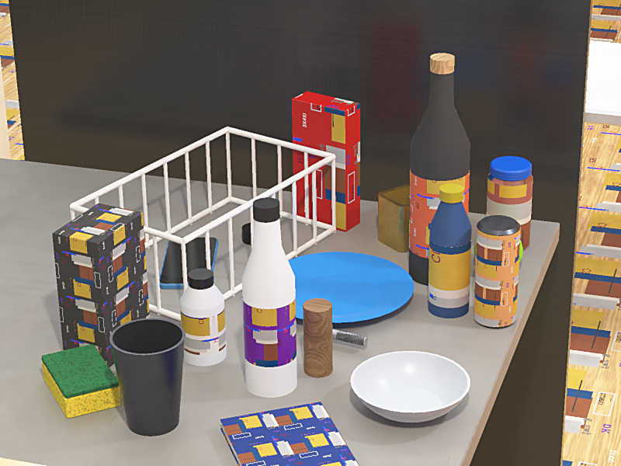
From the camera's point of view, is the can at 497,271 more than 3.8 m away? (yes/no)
no
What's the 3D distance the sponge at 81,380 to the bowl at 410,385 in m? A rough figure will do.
It's about 0.4 m.
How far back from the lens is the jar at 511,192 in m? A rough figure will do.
Depth: 2.1 m.
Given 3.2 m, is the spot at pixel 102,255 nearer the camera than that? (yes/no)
yes
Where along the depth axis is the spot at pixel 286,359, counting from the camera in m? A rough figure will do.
1.8 m from the camera.
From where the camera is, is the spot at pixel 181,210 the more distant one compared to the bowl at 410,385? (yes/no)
yes
